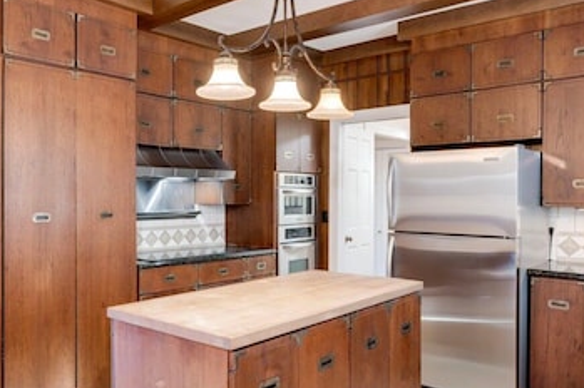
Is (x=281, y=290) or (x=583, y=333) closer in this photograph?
(x=281, y=290)

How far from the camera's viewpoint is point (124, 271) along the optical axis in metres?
3.66

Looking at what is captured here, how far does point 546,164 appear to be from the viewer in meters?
3.97

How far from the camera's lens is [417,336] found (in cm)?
293

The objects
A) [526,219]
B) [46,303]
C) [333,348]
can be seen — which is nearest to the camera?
[333,348]

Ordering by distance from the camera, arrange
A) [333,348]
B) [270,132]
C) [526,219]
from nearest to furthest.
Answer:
1. [333,348]
2. [526,219]
3. [270,132]

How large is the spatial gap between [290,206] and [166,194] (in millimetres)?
1161

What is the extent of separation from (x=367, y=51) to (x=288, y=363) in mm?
3543

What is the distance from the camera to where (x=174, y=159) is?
4330 mm

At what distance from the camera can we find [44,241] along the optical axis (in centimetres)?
316

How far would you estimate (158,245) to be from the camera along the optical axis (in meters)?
4.51

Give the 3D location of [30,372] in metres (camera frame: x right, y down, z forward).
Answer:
(-1.57, 1.07, 3.08)

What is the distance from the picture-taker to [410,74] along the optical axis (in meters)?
4.56

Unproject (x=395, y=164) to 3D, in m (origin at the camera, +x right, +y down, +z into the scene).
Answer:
(0.76, -0.22, 4.15)

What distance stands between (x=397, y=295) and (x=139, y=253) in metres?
2.41

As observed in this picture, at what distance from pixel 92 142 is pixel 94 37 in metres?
0.69

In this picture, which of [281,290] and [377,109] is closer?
[281,290]

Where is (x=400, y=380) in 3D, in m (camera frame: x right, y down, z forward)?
(0.53, 0.93, 2.77)

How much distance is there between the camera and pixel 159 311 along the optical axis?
6.83 ft

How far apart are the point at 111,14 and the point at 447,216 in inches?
106

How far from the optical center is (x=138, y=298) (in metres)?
3.78

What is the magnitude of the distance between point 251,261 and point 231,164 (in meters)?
0.92

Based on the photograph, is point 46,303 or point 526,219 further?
point 526,219
